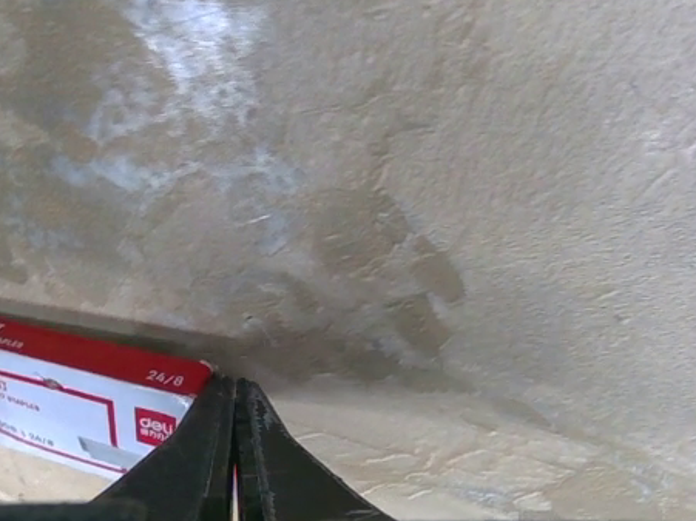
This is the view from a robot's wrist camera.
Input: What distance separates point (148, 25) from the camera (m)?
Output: 0.106 m.
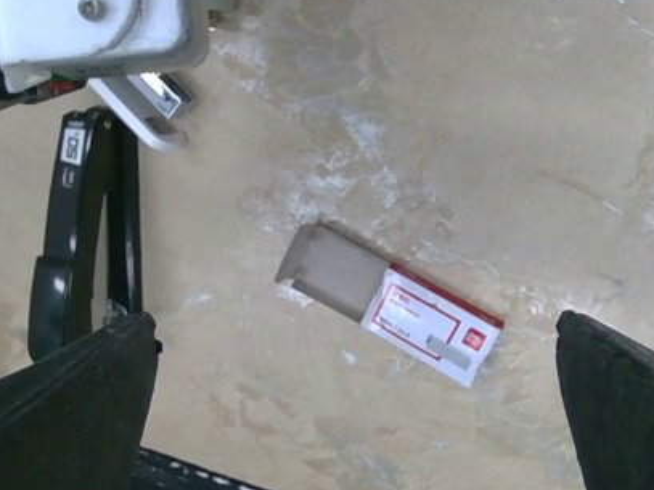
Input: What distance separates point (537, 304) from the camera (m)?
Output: 0.361 m.
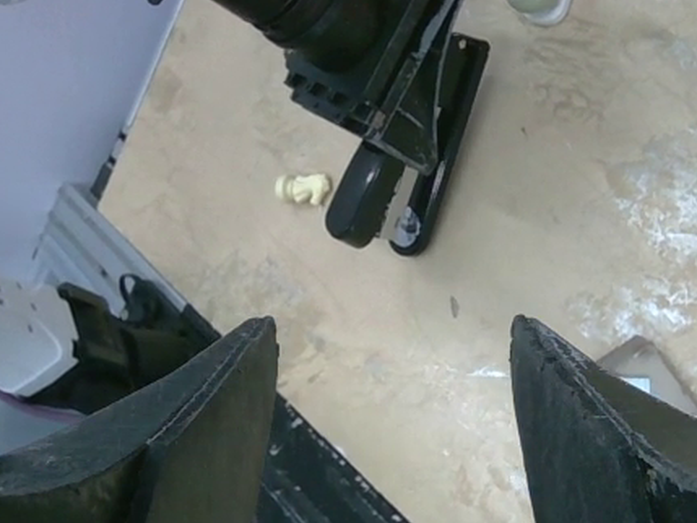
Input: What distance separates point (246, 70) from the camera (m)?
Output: 0.642 m.
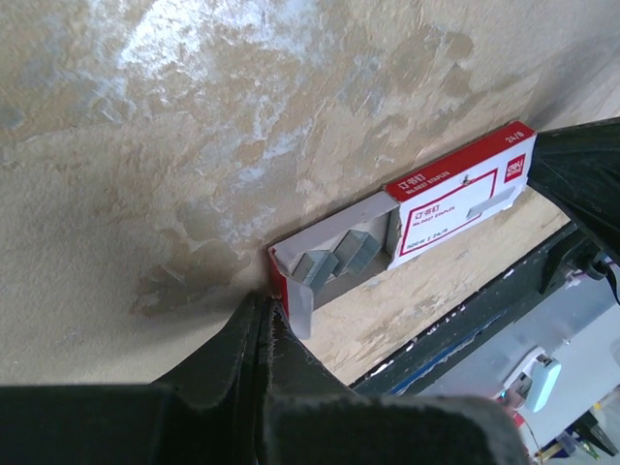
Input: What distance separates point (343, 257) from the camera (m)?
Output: 0.145 m.
